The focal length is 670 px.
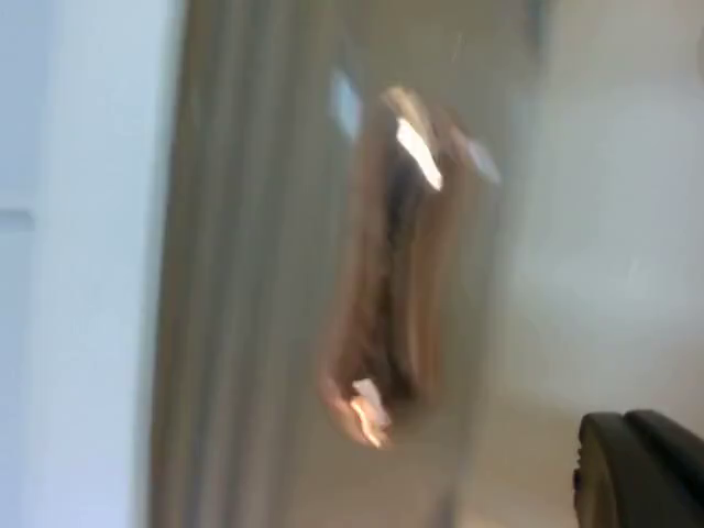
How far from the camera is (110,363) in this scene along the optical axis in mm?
428

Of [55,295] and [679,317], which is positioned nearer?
[679,317]

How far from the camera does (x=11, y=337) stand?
373 mm

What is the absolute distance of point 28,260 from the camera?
374 millimetres

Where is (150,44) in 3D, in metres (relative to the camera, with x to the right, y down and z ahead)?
(-0.124, -0.140, 0.410)

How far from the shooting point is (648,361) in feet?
0.972

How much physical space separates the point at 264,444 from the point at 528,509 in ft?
0.603

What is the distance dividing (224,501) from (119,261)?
0.592ft

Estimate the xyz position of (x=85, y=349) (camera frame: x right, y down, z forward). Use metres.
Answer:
(-0.164, 0.044, 0.412)

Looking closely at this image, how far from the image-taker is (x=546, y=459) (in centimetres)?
32.4

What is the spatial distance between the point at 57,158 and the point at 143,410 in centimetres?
17.5

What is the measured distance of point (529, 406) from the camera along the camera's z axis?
32.9 cm

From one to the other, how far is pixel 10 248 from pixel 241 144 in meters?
0.152

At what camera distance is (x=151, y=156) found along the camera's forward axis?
1.388ft

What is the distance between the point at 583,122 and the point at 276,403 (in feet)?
0.824

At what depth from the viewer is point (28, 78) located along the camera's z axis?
1.164 feet

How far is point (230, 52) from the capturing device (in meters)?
0.451

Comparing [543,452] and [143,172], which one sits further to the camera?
[143,172]

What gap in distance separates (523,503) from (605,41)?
22.0 cm

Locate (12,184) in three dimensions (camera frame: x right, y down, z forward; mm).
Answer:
(-181, -48, 358)

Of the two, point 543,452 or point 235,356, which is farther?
point 235,356
